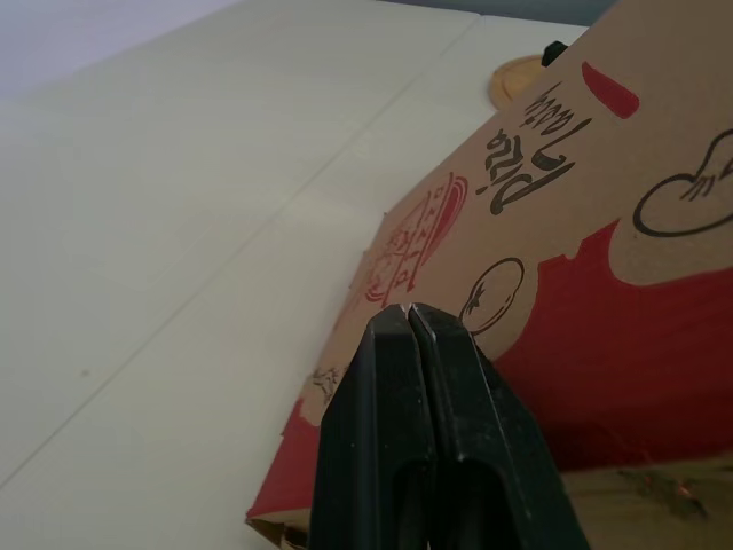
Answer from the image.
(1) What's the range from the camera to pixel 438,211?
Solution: Looks like 19.4 cm.
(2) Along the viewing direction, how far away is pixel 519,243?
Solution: I'd estimate 11.9 cm.
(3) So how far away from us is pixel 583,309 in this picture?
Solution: Maybe 8.7 cm.
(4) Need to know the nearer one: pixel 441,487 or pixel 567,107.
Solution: Pixel 441,487 is closer to the camera.
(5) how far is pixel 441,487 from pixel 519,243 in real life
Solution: Somewhere around 7.6 cm.
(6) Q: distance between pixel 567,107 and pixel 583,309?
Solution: Roughly 8.8 cm in a straight line.
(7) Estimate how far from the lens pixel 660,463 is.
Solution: That's 6.6 cm.
